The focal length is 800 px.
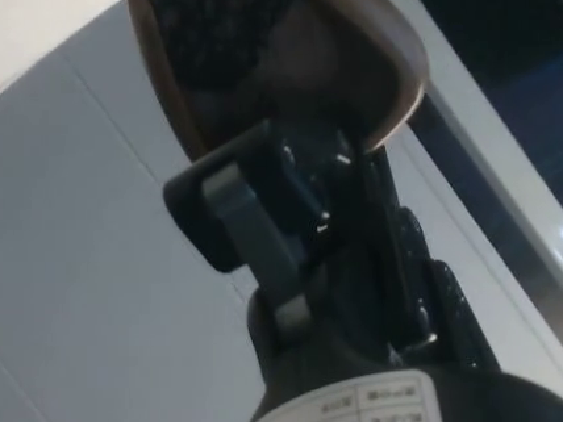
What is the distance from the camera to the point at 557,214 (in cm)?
188.7

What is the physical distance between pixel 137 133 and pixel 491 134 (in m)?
0.85

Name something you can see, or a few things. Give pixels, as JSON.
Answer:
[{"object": "brown cup", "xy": [267, 38]}]

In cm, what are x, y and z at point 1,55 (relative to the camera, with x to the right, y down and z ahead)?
(-23.7, -13.1, 67.7)

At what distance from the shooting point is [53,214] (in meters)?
1.36

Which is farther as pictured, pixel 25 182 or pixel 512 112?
pixel 512 112

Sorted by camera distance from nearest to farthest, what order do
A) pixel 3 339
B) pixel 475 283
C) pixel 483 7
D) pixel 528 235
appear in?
pixel 3 339, pixel 475 283, pixel 528 235, pixel 483 7

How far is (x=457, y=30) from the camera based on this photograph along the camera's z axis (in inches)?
98.98

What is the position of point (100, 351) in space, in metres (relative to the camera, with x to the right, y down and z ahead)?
(-0.316, 0.246, 1.376)

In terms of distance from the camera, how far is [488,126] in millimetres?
1834

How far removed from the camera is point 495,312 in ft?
4.88

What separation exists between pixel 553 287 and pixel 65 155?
1.20 metres

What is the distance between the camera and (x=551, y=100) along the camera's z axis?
105.18 inches

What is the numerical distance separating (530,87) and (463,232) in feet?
4.38

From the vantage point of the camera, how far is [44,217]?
135.7 centimetres

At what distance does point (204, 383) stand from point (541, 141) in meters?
1.71

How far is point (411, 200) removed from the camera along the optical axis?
56.91 inches

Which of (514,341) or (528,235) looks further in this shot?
(528,235)
